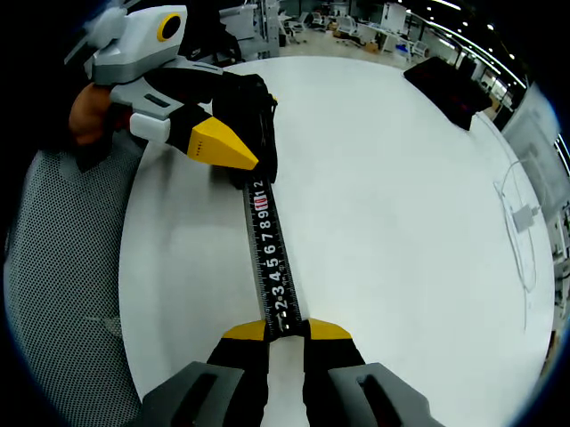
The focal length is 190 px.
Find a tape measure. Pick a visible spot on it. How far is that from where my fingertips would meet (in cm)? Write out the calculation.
Where the fingertips would meet: at (291, 312), depth ≈ 12.5 cm
Tape measure: at (273, 279), depth ≈ 11.5 cm
Ahead = object depth - fingertip depth = 11.5 - 12.5 = -1.0 cm
Right of the fingertips ≈ -1.2 cm
Down from the fingertips ≈ -2.8 cm
Distance = √(ahead² + right² + down²) = √((-1.0)² + (-1.2)² + (-2.8)²) = 3.2 cm
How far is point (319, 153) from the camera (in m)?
0.178
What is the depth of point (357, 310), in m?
0.126
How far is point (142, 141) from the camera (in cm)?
21.8
